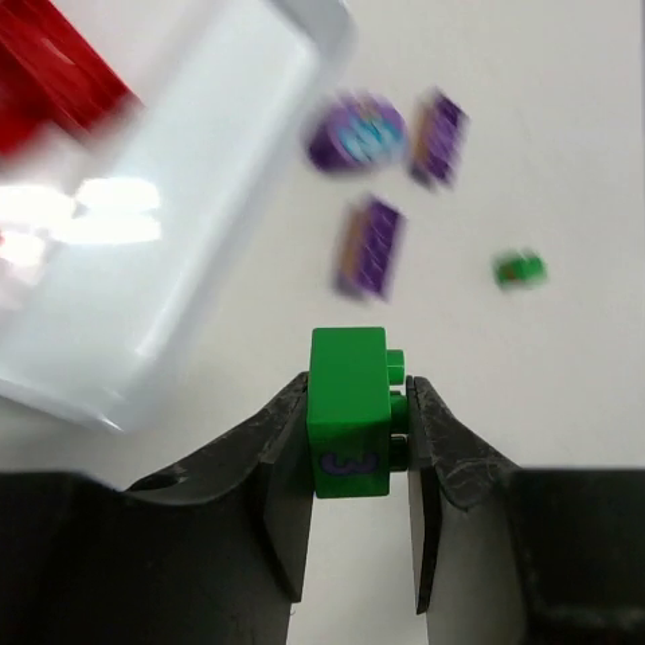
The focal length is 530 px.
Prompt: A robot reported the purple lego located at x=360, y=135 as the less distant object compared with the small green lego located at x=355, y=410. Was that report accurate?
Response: no

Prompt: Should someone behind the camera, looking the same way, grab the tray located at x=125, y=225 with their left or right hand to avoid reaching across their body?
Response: left

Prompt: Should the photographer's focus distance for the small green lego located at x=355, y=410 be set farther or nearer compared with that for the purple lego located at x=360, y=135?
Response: nearer

